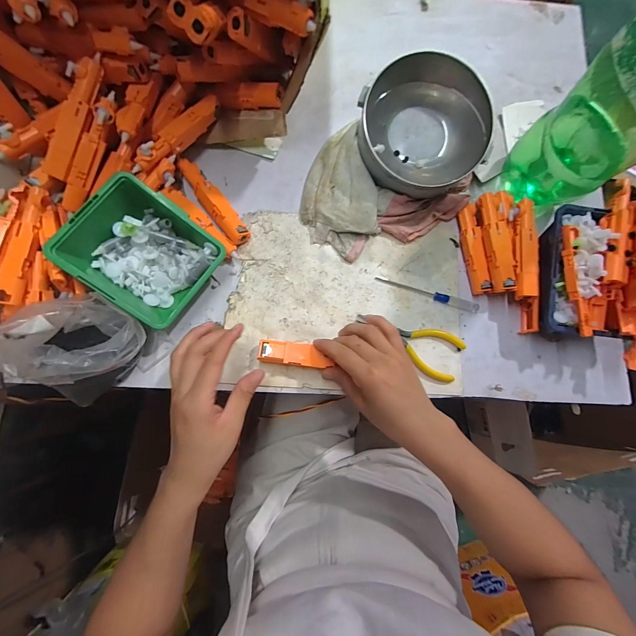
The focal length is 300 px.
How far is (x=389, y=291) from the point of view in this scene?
363 mm

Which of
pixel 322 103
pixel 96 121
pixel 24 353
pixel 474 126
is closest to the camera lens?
pixel 24 353

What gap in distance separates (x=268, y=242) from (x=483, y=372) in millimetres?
301

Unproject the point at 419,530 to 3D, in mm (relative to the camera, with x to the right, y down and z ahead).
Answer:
(130, 272, 382)

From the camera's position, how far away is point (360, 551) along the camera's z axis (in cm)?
32.2

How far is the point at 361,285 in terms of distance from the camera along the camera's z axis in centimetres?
36.1

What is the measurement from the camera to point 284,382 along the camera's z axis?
330mm

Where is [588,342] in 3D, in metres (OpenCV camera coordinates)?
(0.335, 0.030, 0.371)

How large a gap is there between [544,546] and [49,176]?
0.613 metres

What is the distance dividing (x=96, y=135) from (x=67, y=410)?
81.8 centimetres

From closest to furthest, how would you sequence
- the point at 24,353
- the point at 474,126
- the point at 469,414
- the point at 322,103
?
the point at 24,353
the point at 474,126
the point at 322,103
the point at 469,414

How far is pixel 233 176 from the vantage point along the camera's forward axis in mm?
372

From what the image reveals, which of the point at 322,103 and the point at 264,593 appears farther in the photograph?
the point at 322,103

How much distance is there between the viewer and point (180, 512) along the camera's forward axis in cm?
26.1

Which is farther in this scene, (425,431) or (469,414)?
(469,414)

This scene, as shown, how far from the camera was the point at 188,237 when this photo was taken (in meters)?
0.331

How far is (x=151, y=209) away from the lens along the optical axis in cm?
32.0

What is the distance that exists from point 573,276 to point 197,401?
1.280 ft

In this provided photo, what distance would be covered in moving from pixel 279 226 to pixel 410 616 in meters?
0.380

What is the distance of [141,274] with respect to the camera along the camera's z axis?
1.057ft

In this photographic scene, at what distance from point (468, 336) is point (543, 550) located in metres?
0.212

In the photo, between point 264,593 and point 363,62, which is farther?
point 363,62

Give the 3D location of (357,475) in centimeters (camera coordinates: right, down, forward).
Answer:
(5.5, 22.2, 42.0)
